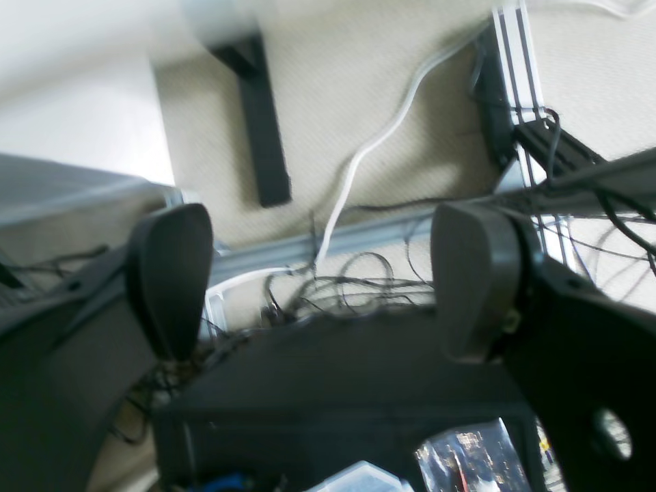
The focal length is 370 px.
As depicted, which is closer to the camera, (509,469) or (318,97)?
(509,469)

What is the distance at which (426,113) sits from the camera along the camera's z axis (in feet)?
2.923

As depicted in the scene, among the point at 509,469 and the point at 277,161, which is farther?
the point at 277,161

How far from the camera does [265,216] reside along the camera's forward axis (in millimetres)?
1016

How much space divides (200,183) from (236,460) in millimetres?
810

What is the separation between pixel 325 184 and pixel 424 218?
26.7 centimetres

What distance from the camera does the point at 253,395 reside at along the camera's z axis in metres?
0.477

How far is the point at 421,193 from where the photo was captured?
2.984 ft

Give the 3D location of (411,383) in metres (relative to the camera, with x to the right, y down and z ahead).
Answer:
(0.102, 0.168, 0.454)

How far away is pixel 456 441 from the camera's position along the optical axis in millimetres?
385

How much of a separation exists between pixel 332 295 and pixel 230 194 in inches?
15.80

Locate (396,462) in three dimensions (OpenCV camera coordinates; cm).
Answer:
(7.4, 23.5, 39.8)

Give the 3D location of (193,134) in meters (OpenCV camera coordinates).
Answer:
(-0.388, -0.320, 1.074)

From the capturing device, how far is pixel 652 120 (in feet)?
2.558

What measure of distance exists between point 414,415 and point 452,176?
630 millimetres

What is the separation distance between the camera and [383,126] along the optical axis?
918 millimetres

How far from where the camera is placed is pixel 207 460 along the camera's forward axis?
1.490ft

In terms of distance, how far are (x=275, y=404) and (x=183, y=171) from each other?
2.779ft

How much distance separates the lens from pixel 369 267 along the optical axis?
38.10 inches

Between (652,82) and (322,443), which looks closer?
(322,443)

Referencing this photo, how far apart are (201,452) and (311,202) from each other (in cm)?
65.3
